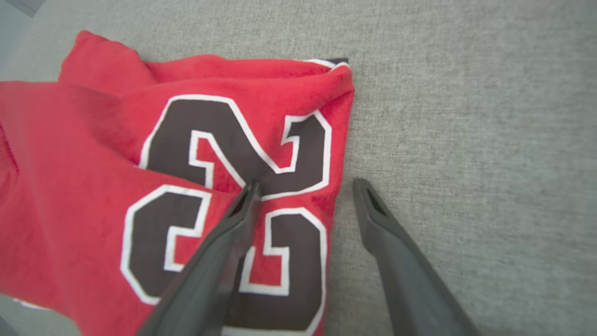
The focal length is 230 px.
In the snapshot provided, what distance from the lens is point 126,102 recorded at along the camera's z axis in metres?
0.11

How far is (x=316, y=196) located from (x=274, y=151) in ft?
0.09

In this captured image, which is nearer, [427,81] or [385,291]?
[385,291]

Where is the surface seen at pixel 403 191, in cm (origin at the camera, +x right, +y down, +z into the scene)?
(4.1, 1.0, 8.9)

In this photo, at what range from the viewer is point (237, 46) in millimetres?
135

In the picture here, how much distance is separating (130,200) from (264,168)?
54 mm

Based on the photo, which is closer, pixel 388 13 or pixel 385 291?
pixel 385 291

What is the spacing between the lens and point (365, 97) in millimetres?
102

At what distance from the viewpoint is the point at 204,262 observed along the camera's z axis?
66 mm

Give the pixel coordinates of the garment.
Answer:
(84,154)

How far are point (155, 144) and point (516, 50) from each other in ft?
0.50

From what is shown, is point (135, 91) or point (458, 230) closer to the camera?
point (458, 230)

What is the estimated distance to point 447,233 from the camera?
82 mm

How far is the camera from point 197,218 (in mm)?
86

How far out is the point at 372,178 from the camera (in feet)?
0.31

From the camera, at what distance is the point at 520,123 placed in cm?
8.1

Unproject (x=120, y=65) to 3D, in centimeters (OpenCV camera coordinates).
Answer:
(-10.7, -6.1, 13.5)

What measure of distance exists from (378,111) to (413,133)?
17mm
